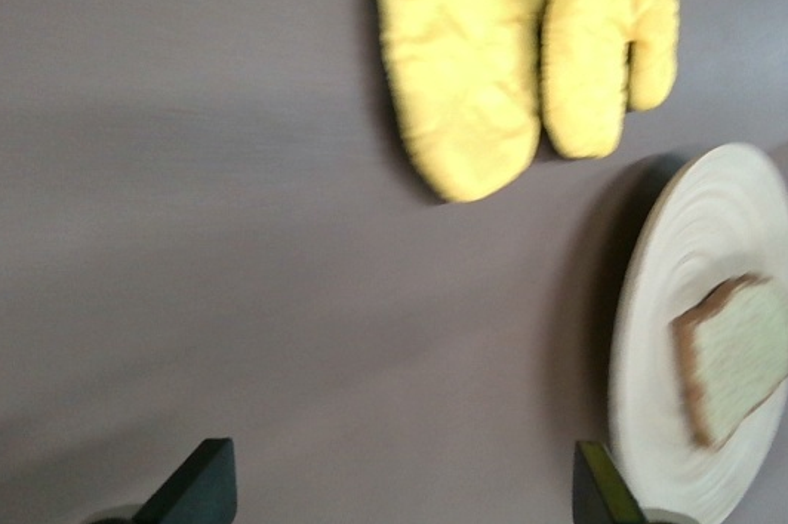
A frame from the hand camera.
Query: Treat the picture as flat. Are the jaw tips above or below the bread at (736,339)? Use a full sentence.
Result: In the picture, the jaw tips are below the bread at (736,339).
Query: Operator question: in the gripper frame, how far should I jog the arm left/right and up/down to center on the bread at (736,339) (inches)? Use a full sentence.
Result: To line the gripper up with the bread at (736,339) in its own frame, it should move 10.0 in to the right and 1.2 in down.
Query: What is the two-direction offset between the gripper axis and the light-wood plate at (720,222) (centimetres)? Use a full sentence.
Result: The alignment correction needed for the light-wood plate at (720,222) in the end effector's frame is 23.6 cm to the right and 6.4 cm up.
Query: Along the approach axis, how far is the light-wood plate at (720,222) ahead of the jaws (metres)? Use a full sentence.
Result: The axial distance from the jaws to the light-wood plate at (720,222) is 0.305 m.
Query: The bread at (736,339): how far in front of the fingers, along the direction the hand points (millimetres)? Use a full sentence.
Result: The axial distance from the jaws to the bread at (736,339) is 302 mm.
